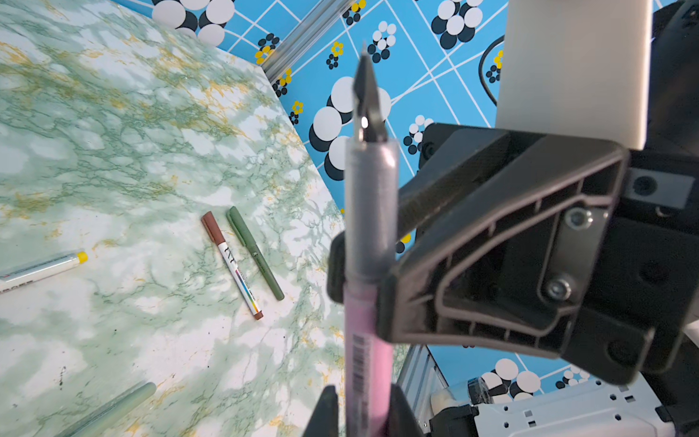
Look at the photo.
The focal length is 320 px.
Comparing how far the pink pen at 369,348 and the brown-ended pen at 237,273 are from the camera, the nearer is the pink pen.
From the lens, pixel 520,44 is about 4 inches away.
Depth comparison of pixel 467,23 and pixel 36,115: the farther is pixel 467,23.
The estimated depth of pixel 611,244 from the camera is 4 inches.
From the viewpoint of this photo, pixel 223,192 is 18 inches away.
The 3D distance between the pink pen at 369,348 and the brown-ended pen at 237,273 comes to 14 inches.
